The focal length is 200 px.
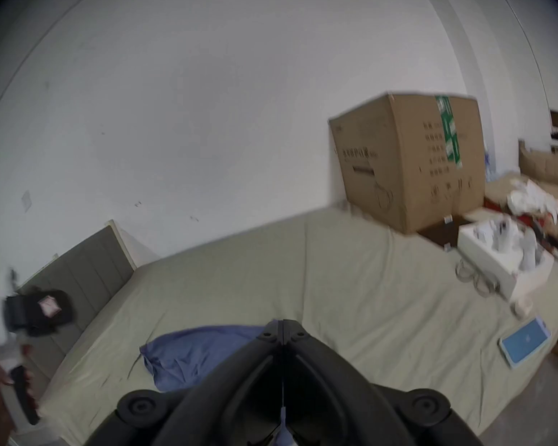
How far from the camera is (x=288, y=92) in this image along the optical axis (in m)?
1.006

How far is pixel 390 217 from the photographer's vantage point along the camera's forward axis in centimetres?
74.8

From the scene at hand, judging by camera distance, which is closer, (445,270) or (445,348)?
(445,348)

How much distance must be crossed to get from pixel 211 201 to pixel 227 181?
0.147 m

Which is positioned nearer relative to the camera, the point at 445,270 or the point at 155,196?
the point at 445,270

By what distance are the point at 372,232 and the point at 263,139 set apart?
2.479 ft

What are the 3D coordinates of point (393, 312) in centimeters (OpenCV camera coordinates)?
(25.8, 19.8, 38.3)

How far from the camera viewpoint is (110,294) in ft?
2.834

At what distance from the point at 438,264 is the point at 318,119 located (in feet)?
3.160

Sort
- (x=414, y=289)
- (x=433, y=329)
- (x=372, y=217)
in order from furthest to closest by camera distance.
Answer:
(x=372, y=217)
(x=414, y=289)
(x=433, y=329)

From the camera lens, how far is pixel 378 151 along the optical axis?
0.697 metres

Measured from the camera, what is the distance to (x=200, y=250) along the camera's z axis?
3.645 ft

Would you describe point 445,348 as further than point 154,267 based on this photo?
No

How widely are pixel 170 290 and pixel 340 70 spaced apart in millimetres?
1472

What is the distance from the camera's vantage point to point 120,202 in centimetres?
108.5

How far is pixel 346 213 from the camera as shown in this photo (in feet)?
3.324

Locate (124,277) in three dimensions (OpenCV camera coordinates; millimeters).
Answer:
(-994, 331, 1036)

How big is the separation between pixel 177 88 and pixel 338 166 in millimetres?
1059

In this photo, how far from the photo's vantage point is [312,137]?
43.42 inches

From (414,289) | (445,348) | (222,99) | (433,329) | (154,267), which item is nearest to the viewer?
(445,348)

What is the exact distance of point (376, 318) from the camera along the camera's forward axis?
1.266 feet

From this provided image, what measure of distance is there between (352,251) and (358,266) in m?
0.101

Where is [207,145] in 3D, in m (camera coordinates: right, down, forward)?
(-0.400, -0.439, 1.059)
